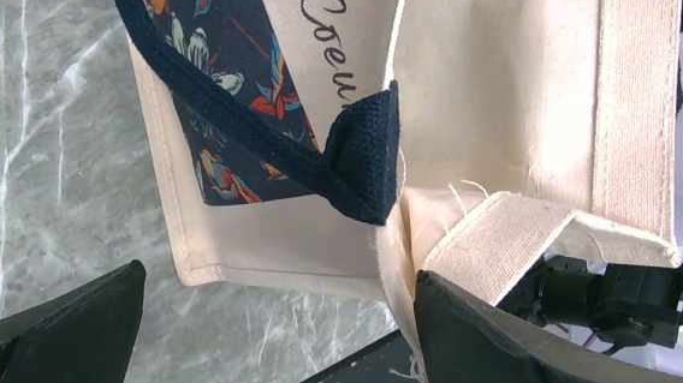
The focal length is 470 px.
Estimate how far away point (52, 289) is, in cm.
29.1
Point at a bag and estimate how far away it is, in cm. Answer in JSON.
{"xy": [379, 107], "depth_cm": 12.4}
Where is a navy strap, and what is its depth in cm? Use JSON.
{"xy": [355, 171], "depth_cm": 13.2}
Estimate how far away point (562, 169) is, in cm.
21.5
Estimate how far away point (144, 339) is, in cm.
32.1
